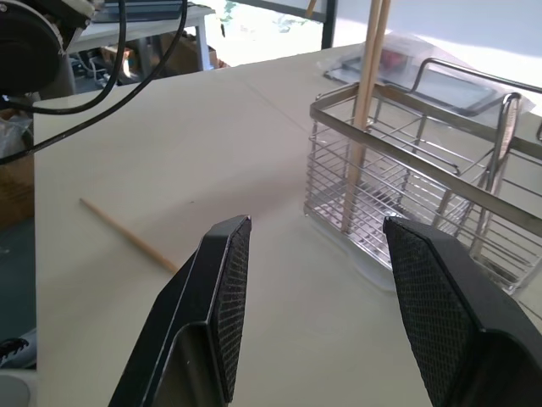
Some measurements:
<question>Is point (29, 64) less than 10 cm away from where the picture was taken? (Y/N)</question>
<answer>N</answer>
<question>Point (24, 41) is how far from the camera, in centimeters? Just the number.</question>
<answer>22.6</answer>
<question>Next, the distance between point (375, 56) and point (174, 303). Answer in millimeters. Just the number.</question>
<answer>269</answer>
